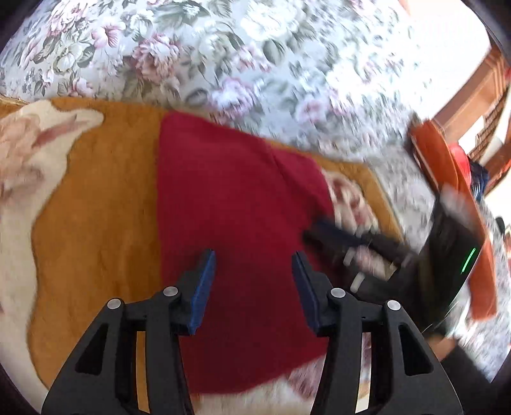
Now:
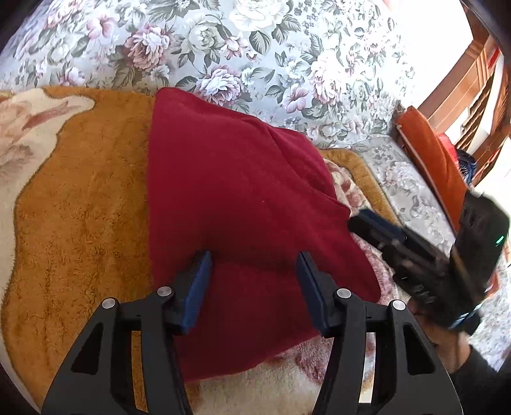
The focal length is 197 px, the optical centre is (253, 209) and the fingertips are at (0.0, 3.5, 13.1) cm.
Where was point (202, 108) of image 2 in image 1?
[212, 133]
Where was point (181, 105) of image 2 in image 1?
[188, 134]
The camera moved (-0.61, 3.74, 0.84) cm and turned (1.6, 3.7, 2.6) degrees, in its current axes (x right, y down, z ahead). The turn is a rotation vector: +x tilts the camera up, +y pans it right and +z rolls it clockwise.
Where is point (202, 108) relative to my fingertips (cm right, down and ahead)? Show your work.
Match in image 1: (212, 133)
Lens distortion: too large to triangulate
Depth by eye ≈ 19.9 cm
Right of the camera ≈ -5.8 cm
Down from the camera ≈ -11.7 cm
From the fingertips = (right, down, depth) - fingertips = (-5.8, -11.7, 19.9) - (0.0, 3.5, 13.1) = (-5.8, -15.2, 6.8) cm
Would closing now pinch that exact spot? no
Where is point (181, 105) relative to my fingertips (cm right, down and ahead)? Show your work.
Match in image 1: (188, 134)
Lens distortion: too large to triangulate
Depth by eye ≈ 18.8 cm
Right of the camera ≈ -8.0 cm
Down from the camera ≈ -11.7 cm
From the fingertips = (right, down, depth) - fingertips = (-8.0, -11.7, 18.8) - (0.0, 3.5, 13.1) = (-8.0, -15.2, 5.7) cm
Would closing now pinch that exact spot? no
